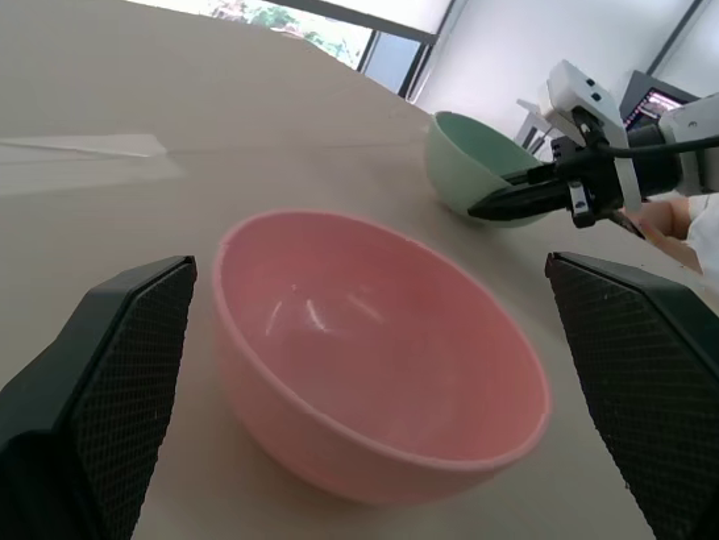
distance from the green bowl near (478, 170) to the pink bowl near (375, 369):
8.9 in
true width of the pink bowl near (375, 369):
4.5 in
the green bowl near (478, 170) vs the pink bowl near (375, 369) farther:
the green bowl
